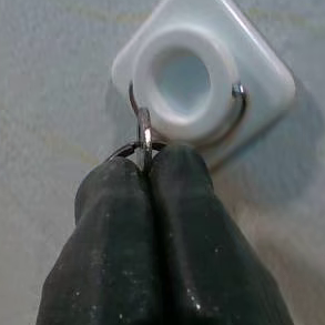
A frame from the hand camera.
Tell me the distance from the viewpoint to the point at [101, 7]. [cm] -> I'd say 12.0 centimetres.
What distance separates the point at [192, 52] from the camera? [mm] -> Roughly 107 millimetres.
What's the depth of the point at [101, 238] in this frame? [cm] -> I'd estimate 6.5 centimetres.
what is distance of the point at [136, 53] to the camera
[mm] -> It's about 115 millimetres away.
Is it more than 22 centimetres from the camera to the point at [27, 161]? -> no
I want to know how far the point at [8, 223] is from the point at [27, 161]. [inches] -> They're about 1.3 inches apart.
